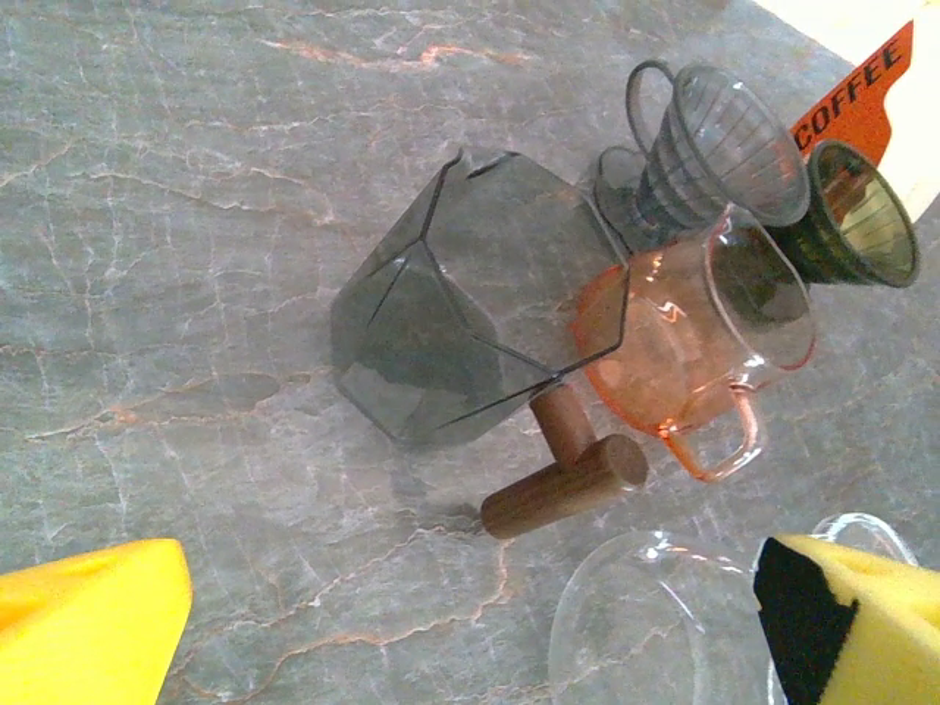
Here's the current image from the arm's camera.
If the goal is to get the dark green cup farther from the photo's vertical midline, should I tap its left or right side?
Left.
Does the wooden handle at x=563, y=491 sit sideways between the dark green cup and the image's left edge?
Yes.
If a portrait-mode effect kept the foreground crisp and blurred the background, which of the wooden handle or the dark green cup would end up blurrier?
The dark green cup.
To touch the wooden handle, would the camera have to travel farther than the dark green cup is from it?
No.
